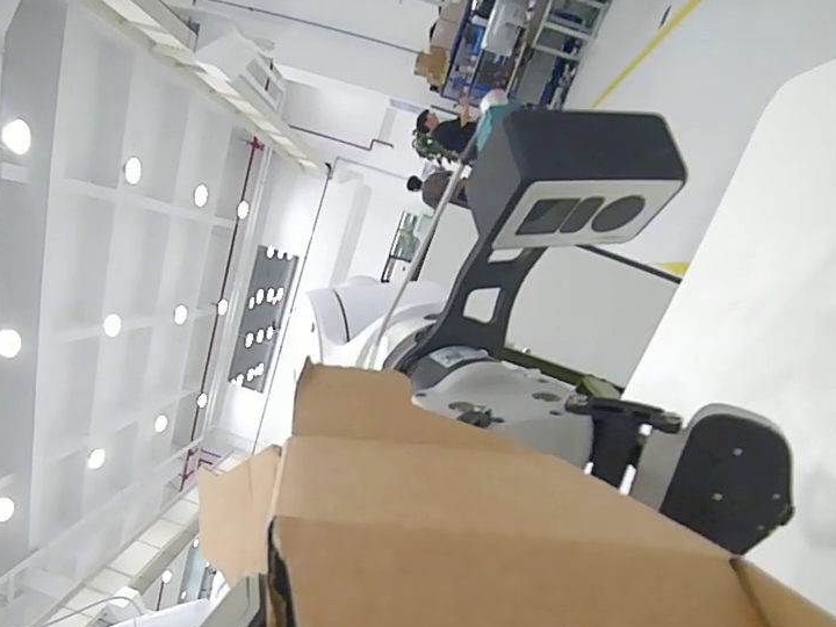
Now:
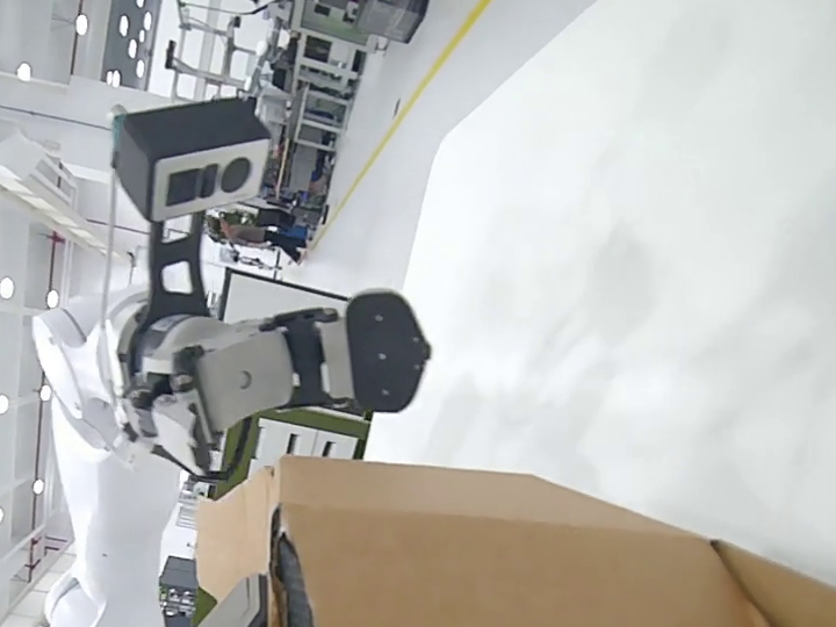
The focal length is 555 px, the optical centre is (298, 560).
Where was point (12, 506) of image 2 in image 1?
[176, 416]
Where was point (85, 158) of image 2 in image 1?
[298, 59]
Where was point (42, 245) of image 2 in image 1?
[241, 151]
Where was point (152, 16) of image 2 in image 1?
out of view
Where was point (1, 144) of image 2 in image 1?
[216, 42]
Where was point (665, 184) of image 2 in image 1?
out of view
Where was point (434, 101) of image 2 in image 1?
[712, 14]
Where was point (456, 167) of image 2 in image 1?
[806, 125]
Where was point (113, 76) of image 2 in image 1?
out of view
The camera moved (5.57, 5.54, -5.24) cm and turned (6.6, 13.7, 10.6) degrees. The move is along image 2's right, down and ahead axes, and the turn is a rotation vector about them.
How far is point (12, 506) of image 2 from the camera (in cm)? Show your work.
In image 1: (176, 416)
Lens distortion: small
Without the rotation = (176, 416) rotated by (-6.6, -13.7, -10.6) degrees = (10, 512)
Parallax in y = 512 - 506 = 6 px, too small to triangulate
Depth by eye ~ 659.4 cm
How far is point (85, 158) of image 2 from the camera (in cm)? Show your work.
In image 1: (298, 59)
Lens distortion: too large to triangulate
Depth by eye ~ 425.0 cm
